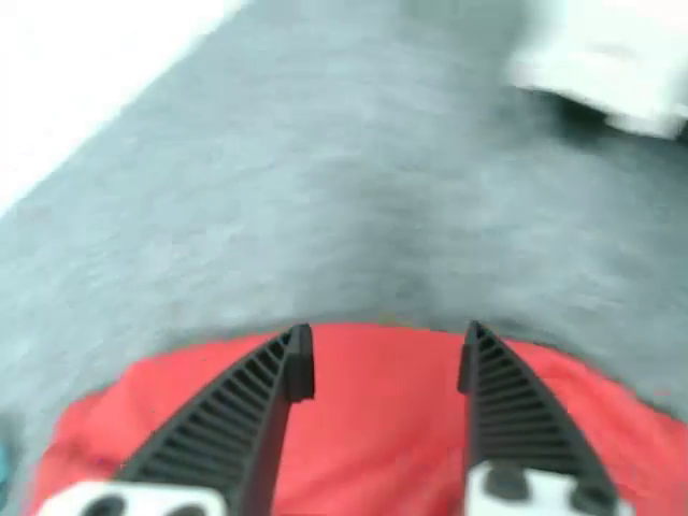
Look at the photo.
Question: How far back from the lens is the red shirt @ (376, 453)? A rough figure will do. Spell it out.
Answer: Twenty-seven centimetres.

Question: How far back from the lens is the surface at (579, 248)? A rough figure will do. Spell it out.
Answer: Twenty-eight centimetres.

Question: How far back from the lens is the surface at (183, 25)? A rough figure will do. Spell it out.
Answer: Forty centimetres.

